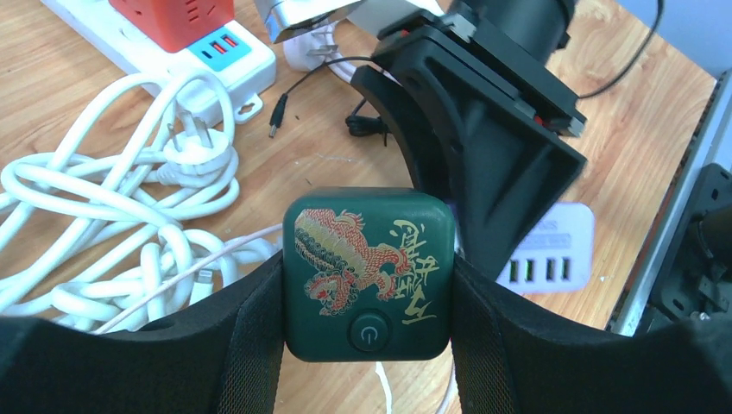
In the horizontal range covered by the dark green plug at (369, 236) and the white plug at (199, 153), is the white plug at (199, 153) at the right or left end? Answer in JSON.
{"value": "left"}
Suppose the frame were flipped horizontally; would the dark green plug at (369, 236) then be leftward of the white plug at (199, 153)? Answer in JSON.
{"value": "yes"}
